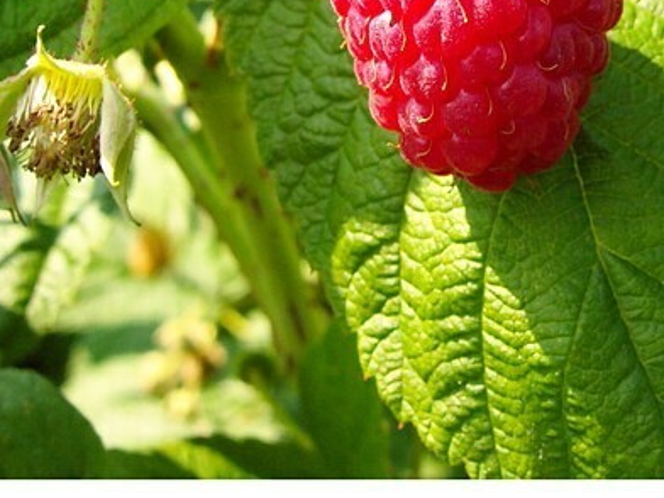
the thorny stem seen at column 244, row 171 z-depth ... 0.199 m
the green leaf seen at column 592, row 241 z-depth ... 0.162 m
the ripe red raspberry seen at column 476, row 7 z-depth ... 0.149 m
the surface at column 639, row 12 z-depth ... 0.171 m
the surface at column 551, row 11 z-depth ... 0.151 m
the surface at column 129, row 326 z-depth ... 0.287 m
